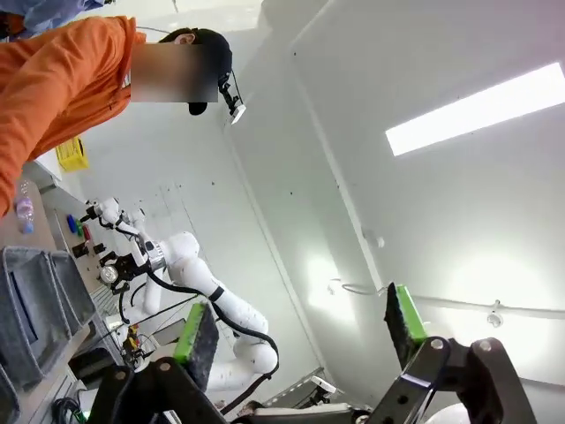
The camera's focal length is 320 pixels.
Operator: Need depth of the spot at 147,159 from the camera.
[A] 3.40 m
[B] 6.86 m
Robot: A
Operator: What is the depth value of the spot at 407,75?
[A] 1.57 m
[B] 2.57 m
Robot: A
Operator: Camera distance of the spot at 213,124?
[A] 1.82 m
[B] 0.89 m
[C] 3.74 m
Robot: C
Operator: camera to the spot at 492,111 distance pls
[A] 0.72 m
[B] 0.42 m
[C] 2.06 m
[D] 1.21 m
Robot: D
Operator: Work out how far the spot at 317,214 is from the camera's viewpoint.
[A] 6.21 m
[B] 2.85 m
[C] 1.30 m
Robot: B
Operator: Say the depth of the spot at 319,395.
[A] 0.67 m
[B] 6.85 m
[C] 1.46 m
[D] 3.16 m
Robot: A
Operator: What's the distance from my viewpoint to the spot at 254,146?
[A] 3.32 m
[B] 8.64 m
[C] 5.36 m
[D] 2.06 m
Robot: A
